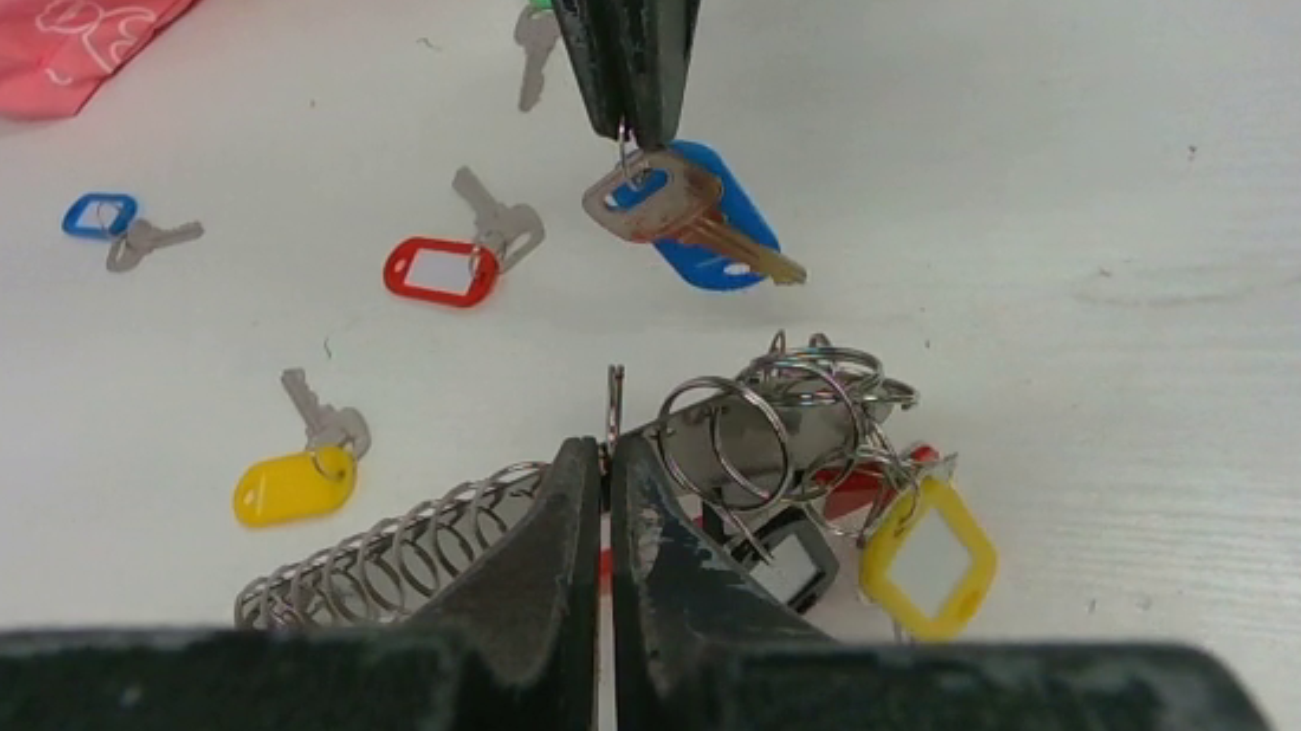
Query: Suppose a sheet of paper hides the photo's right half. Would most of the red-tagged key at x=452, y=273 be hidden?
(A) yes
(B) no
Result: B
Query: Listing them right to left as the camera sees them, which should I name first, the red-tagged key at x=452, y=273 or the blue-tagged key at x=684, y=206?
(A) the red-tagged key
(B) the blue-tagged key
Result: B
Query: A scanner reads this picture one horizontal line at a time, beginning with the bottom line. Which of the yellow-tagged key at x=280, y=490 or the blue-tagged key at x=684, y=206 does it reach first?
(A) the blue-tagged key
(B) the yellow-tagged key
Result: B
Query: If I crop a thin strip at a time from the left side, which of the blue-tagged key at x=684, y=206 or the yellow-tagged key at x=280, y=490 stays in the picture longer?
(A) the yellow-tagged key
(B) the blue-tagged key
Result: B
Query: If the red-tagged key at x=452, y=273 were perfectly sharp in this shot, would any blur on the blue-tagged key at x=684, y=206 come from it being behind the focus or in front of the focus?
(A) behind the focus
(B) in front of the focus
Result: B
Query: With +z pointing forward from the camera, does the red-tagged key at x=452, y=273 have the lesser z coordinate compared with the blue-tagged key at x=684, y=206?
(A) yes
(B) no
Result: B
